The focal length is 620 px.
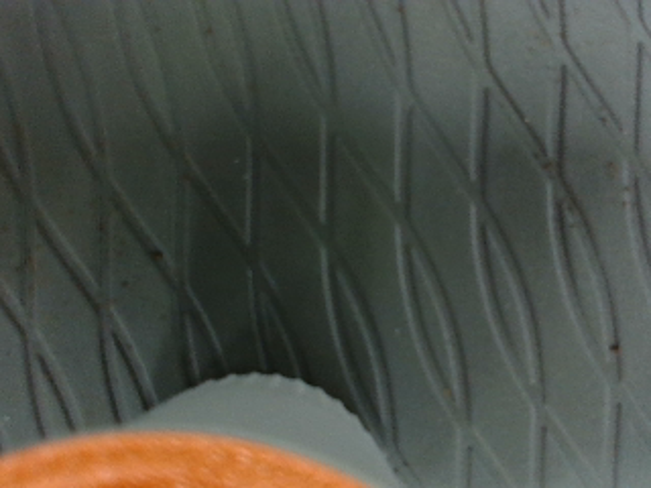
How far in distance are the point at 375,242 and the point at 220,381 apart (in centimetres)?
2.7

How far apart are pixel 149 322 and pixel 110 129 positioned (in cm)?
2.5

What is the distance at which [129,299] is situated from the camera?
8.0 cm

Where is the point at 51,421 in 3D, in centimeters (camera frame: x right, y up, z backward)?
(-3.6, -2.3, -8.1)

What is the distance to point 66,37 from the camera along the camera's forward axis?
7.8cm

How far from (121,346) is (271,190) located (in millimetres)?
28

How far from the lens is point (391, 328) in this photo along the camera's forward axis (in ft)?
0.264

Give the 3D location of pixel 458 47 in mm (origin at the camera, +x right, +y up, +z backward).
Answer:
(15, 25, -79)

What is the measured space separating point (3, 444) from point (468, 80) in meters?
0.076

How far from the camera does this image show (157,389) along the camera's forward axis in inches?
3.18

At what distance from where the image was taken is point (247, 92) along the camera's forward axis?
0.078 m

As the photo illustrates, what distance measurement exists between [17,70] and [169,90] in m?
0.019

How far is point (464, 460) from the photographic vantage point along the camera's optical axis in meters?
0.081

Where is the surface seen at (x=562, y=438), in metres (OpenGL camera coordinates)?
(0.029, -0.025, -0.081)

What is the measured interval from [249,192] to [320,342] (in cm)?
2.1

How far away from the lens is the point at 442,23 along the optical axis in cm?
7.8

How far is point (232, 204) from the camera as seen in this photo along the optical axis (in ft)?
0.260

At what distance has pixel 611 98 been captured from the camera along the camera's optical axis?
0.079 m
